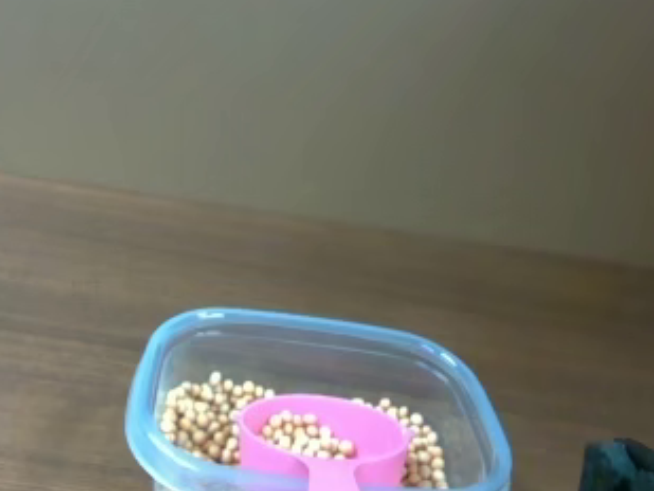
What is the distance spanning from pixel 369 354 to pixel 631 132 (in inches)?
16.34

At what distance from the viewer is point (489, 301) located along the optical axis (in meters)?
0.57

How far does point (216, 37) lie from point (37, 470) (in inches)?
14.72

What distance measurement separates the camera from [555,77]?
61.1cm

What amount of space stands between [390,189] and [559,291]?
0.566 ft

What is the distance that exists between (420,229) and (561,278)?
13.4 cm

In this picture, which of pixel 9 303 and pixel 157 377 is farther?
pixel 9 303

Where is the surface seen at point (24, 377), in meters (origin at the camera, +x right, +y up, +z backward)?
(-0.170, -0.074, -0.373)

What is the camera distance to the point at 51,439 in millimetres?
340

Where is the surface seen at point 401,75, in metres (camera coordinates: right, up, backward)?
(0.063, 0.148, -0.595)

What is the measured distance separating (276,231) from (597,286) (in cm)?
29.7

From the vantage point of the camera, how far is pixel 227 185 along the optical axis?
2.049ft

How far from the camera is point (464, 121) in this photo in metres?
0.62

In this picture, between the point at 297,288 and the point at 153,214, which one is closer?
the point at 297,288

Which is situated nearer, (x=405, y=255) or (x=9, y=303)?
(x=9, y=303)

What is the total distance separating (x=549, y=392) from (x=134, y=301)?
0.940 feet

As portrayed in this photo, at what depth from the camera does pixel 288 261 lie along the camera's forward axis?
0.56 m

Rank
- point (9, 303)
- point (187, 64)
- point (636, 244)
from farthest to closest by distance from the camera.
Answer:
point (636, 244) → point (187, 64) → point (9, 303)

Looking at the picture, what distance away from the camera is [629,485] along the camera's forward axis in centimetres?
9.2

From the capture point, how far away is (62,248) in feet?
1.64

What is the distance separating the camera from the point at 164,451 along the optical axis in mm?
252

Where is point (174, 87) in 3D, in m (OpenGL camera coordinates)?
(-0.132, 0.136, -0.577)

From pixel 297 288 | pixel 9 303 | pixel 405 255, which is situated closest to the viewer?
pixel 9 303
